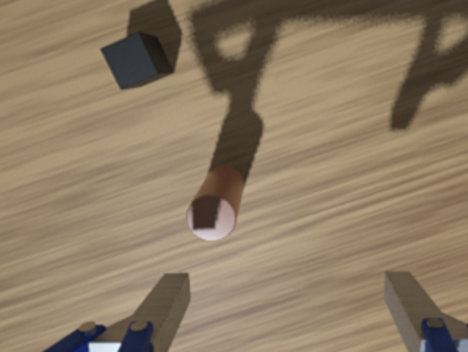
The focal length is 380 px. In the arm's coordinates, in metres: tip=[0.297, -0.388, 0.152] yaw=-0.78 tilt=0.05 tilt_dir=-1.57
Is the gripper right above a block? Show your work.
Block: pixel (136, 61)
Where the gripper would land: (282, 211)
Gap right in the picture ~ -0.068 m
Gap up in the picture ~ 0.086 m
Picture right, in the arm's axes = (cos(yaw), sin(yaw)) = (cos(-0.78), sin(-0.78)) = (0.711, -0.703)
Picture up, in the arm's axes = (-sin(yaw), cos(yaw)) = (0.703, 0.711)
Move = gap right * picture right + gap up * picture up = -0.068 * (0.711, -0.703) + 0.086 * (0.703, 0.711) = (0.012, 0.109) m
Goal = tip + move = (0.297, -0.388) + (0.012, 0.109) = (0.309, -0.279) m
Length of the move = sqrt(0.012**2 + 0.109**2) = 0.110 m
Lined up (within 0.02 m)? 0.110 >= 0.02, so no
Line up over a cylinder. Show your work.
Cylinder: pixel (216, 204)
Where the gripper would land: (282, 211)
Gap right in the picture ~ -0.031 m
Gap up in the picture ~ 0.024 m
Picture right, in the arm's axes = (cos(yaw), sin(yaw)) = (cos(-0.78), sin(-0.78)) = (0.711, -0.703)
Picture up, in the arm's axes = (-sin(yaw), cos(yaw)) = (0.703, 0.711)
Move = gap right * picture right + gap up * picture up = -0.031 * (0.711, -0.703) + 0.024 * (0.703, 0.711) = (-0.005, 0.039) m
Goal = tip + move = (0.297, -0.388) + (-0.005, 0.039) = (0.292, -0.349) m
Length of the move = sqrt((-0.005)**2 + 0.039**2) = 0.039 m
Already lined up (within 0.02 m)? 0.039 >= 0.02, so no
